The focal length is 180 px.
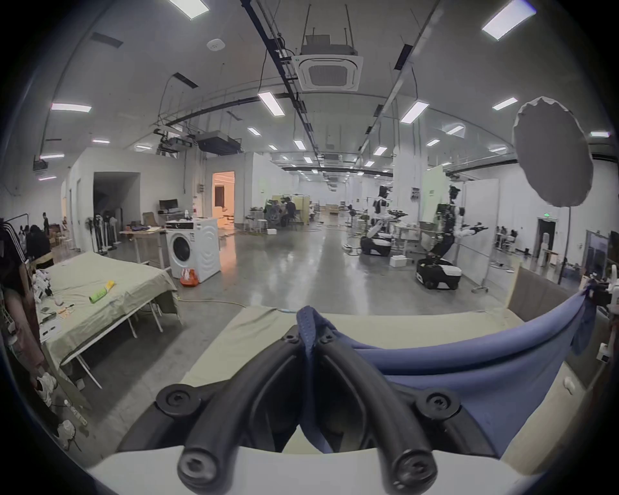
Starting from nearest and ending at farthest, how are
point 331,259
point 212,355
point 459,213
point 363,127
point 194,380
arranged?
1. point 194,380
2. point 212,355
3. point 459,213
4. point 331,259
5. point 363,127

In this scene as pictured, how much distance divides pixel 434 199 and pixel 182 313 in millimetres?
4770

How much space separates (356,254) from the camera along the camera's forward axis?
4.11 meters

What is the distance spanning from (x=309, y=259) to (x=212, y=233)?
1.89 metres

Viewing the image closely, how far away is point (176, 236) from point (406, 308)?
3063mm

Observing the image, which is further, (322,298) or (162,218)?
(162,218)

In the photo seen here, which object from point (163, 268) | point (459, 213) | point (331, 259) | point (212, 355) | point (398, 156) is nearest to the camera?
point (212, 355)

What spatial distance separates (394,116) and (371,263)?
590.6 cm

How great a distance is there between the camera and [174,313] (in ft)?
4.14

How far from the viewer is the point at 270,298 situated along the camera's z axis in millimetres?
2081

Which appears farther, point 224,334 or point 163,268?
point 163,268

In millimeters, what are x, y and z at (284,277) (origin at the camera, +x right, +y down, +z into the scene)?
(-383, 437, 2727)

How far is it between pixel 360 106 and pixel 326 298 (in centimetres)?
731.9

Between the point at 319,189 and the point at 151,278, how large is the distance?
7.65 m

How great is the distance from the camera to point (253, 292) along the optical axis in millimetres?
2200

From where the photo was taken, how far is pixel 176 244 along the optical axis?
2141mm

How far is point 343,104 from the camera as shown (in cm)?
564.9

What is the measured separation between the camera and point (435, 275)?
221.0cm

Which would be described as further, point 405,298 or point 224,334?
point 405,298

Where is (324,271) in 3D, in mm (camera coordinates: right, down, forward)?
(241, 388, 3006)

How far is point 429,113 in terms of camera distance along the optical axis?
495.0 centimetres

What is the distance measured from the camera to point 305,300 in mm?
2083

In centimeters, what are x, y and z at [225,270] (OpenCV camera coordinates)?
(-136.5, 36.7, 278.0)
